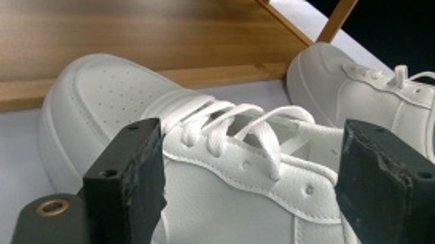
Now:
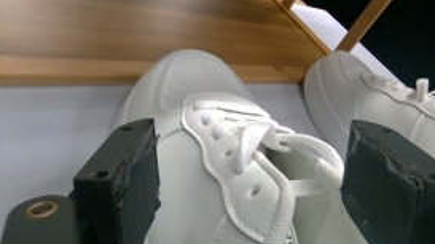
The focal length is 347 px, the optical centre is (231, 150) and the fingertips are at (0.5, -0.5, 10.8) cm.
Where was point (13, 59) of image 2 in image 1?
out of view
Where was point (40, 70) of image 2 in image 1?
[17, 95]
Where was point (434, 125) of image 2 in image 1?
[414, 111]
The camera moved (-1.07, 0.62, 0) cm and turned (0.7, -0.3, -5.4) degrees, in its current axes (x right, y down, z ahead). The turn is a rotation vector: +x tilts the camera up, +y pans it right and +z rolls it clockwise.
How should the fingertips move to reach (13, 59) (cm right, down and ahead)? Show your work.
Same point in image 1: out of view, so can't triangulate
Depth by eye ≈ 23.6 cm
Right of the camera ≈ -15.0 cm
Down from the camera ≈ -6.2 cm
From the fingertips = (right, down, depth) − fingertips = (-15.0, -6.2, 23.6) − (0.5, -0.5, 10.8) = (-15.5, -5.7, 12.8) cm
Is that point where the fingertips would close? no
